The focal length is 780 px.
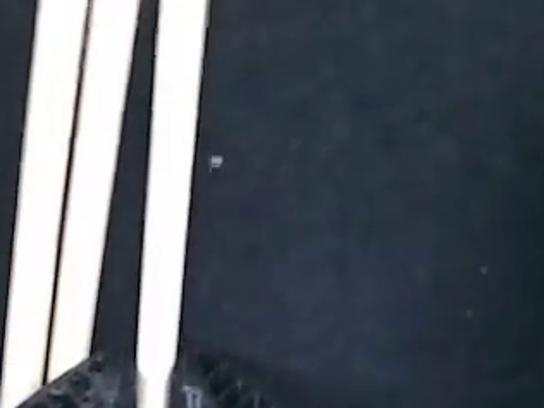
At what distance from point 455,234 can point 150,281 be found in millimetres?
46

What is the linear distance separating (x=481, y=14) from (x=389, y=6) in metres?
0.01

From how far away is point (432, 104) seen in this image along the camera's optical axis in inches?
4.52

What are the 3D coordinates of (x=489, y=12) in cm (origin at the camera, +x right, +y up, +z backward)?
(2.9, 2.6, -11.3)

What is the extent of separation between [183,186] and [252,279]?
1.8 centimetres

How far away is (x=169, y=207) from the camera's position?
11.5 cm

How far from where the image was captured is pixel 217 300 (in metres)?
0.12

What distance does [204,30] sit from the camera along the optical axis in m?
0.11

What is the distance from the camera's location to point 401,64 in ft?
0.37

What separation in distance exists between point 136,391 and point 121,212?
0.092ft

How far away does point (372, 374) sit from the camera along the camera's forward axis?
0.12 m

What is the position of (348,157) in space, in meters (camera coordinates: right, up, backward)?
(0.011, 0.007, -0.115)

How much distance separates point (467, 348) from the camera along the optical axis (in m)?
0.12

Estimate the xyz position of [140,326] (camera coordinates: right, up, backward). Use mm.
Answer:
(-20, -19, -119)

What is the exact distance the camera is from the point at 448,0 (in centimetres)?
11.2

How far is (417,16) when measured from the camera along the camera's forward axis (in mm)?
112

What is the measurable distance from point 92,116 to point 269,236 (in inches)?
1.23
